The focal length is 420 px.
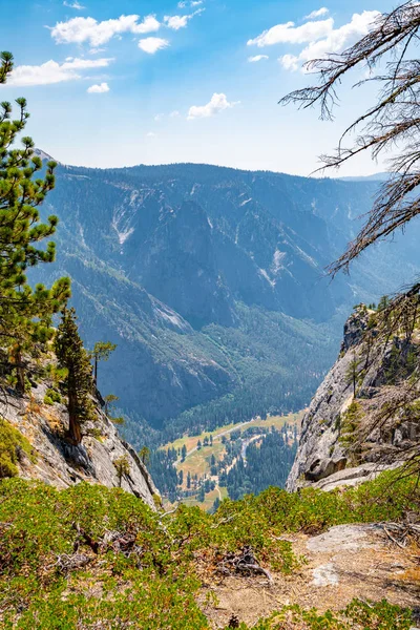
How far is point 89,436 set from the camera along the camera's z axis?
43875 millimetres

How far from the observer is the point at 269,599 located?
10.8 metres

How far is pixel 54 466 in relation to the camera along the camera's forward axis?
31.0m

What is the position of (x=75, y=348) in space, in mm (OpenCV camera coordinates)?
(-12548, 3076, 38906)

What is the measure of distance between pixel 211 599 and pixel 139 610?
8.76 feet

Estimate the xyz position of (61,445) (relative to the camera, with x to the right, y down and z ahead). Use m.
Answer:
(-12.96, 11.41, 36.50)

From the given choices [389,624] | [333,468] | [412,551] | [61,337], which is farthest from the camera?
[333,468]

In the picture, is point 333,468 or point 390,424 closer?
point 390,424

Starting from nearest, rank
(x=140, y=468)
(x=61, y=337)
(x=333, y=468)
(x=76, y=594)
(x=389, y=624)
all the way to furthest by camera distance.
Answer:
(x=389, y=624), (x=76, y=594), (x=61, y=337), (x=333, y=468), (x=140, y=468)

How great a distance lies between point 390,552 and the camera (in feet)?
44.1

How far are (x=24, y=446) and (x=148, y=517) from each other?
17.3m

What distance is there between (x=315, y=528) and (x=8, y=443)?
18.0 metres

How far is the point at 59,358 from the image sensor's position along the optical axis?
126ft

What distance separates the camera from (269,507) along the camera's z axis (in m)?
17.7

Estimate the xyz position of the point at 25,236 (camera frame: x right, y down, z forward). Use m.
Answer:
(-7.74, -3.28, 17.56)

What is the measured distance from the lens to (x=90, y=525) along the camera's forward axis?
13383 millimetres

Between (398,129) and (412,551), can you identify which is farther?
(412,551)

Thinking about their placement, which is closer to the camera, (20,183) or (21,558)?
(21,558)

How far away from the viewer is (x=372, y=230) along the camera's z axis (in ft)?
33.0

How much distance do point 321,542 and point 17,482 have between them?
11722mm

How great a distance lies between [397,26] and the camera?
8648 mm

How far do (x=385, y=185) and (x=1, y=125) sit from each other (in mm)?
15624

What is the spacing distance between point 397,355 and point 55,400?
126 ft
